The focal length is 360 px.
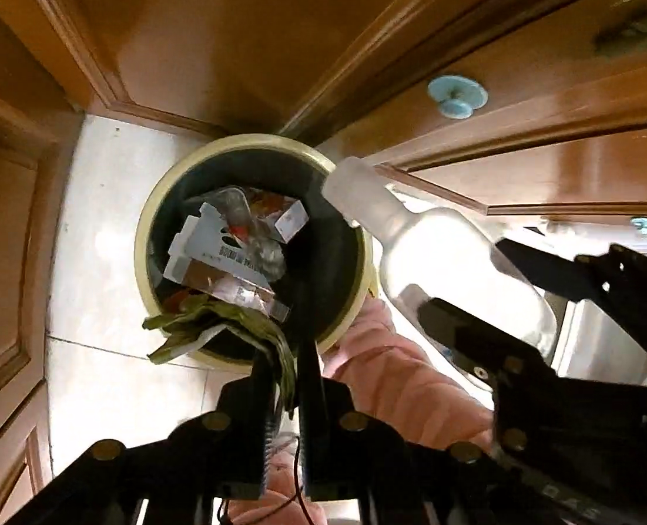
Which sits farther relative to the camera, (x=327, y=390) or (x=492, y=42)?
(x=492, y=42)

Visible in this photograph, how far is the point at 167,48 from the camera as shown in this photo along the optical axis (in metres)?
0.237

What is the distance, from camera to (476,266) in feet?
0.499

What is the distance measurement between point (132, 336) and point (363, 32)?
53.7cm

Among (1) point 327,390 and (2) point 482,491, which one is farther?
(1) point 327,390

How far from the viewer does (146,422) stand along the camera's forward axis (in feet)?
1.768

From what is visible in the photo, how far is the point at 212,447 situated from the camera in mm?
71

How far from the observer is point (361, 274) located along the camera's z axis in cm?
38.5

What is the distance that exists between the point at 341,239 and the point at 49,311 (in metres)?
0.472

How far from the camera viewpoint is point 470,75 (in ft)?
0.616

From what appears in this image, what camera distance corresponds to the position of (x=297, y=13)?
0.172 meters

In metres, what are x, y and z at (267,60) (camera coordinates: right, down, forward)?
(-0.039, -0.150, 0.238)

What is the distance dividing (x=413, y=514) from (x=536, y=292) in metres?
0.131

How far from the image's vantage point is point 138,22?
7.67 inches

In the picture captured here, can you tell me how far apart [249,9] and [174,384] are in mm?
557

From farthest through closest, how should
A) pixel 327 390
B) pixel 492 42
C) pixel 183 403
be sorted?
pixel 183 403 > pixel 492 42 > pixel 327 390

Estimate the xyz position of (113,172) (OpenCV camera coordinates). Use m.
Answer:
(-0.323, -0.139, 0.486)

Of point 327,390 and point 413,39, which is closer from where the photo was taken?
point 327,390

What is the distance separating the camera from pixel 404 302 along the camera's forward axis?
15.0cm

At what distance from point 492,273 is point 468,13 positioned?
0.124 m

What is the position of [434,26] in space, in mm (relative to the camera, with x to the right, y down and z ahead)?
(60, -121, 154)

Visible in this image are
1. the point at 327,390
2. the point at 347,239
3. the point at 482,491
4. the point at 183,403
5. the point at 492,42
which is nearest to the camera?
the point at 482,491

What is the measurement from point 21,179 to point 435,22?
1.398 ft
